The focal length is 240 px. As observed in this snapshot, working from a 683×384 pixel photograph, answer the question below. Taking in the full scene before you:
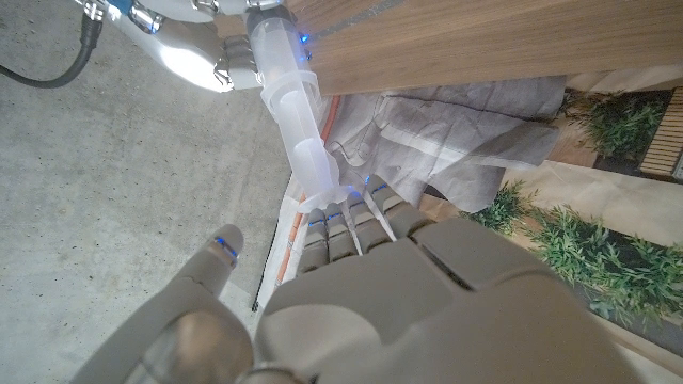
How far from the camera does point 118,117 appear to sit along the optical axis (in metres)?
0.65

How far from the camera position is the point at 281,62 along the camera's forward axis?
0.22 metres

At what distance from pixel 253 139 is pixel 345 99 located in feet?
1.18

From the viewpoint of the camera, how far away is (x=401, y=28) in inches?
17.06

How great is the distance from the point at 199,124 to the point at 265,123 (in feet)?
0.73

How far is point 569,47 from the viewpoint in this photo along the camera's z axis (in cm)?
36.2

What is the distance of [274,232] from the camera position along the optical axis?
3.367 feet

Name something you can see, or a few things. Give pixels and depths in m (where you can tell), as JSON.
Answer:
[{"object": "barrel", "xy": [275, 48], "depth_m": 0.227}, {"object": "plunger", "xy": [302, 139]}]

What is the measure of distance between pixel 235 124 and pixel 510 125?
79.0 cm

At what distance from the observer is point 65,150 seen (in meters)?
0.60

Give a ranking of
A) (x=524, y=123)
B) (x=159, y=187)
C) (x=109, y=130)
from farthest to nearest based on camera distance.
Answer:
(x=159, y=187) → (x=109, y=130) → (x=524, y=123)

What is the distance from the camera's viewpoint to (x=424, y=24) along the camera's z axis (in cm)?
40.9

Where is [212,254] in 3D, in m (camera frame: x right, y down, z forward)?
(-0.055, 0.023, 0.106)

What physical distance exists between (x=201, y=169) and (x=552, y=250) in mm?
910

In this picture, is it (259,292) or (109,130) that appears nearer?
(109,130)

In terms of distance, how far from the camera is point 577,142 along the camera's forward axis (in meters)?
0.38

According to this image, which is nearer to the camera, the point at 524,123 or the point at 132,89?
the point at 524,123

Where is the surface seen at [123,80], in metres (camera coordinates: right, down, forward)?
(-0.566, -0.286, 0.635)
